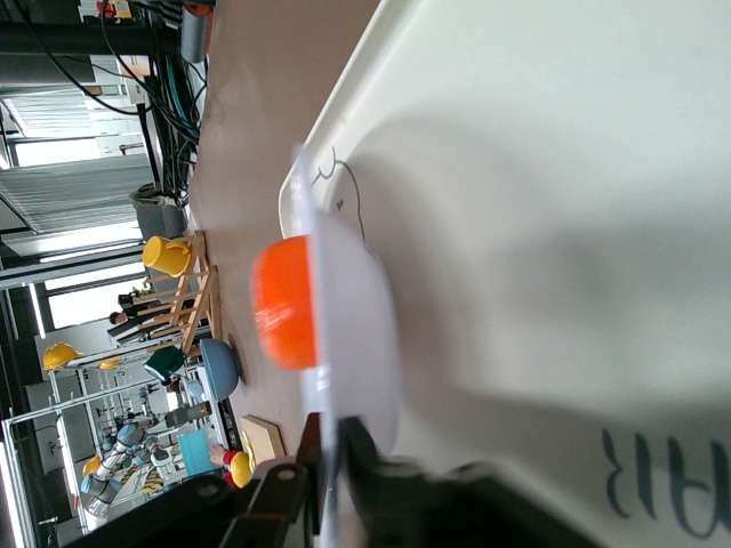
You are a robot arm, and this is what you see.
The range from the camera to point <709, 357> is 11 centimeters.
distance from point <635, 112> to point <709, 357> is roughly 7 centimeters
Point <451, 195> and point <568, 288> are 6 centimeters apart.
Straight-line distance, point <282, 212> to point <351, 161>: 13 centimeters.
